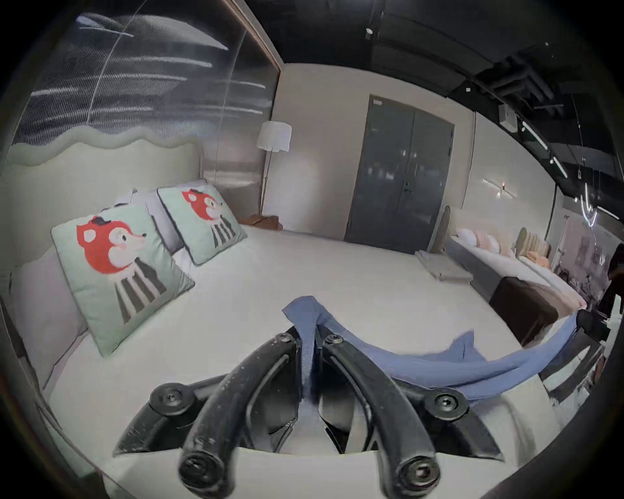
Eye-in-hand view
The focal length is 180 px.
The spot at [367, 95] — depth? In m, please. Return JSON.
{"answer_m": 1.994}
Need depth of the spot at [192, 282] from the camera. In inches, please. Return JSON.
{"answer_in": 22.7}
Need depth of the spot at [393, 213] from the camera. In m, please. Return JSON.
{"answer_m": 2.613}
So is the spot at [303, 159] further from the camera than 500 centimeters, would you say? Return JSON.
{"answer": false}
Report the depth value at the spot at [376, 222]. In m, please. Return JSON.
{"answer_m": 2.701}
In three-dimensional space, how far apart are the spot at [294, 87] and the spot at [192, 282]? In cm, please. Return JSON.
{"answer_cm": 294.8}
